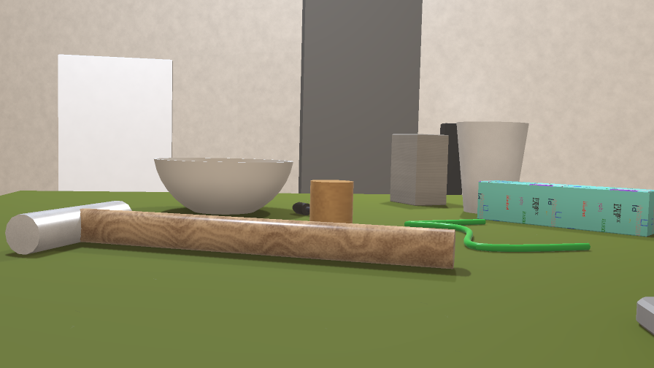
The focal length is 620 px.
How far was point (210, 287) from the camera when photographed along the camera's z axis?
1.077ft

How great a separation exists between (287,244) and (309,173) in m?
1.691

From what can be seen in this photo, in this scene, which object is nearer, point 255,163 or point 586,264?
point 586,264

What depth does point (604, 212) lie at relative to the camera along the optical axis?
58.9 centimetres

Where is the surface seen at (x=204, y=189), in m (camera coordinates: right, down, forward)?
(-0.125, 0.006, 0.627)

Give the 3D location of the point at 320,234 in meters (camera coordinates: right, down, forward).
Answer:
(-0.004, 0.032, 0.401)

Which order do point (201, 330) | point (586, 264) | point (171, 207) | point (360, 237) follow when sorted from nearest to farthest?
point (201, 330), point (360, 237), point (586, 264), point (171, 207)

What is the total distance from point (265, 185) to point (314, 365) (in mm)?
438

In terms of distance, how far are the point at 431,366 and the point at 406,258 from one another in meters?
0.171

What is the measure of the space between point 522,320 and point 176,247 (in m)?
0.248

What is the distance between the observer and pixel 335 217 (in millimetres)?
544

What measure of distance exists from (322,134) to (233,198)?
147.1cm

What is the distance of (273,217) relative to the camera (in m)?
0.641

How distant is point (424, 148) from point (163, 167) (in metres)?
0.344

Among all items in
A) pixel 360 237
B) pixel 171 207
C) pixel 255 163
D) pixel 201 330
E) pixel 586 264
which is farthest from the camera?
pixel 171 207

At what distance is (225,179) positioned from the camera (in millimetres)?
621

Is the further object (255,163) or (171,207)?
(171,207)

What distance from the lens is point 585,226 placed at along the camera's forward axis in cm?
60.1

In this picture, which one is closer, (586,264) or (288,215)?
(586,264)

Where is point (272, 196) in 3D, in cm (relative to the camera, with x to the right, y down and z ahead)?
(-5.9, 1.4, 67.5)

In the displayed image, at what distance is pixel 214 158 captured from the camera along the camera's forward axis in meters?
0.758

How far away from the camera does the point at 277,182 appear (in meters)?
0.658

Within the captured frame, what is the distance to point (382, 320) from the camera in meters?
0.274
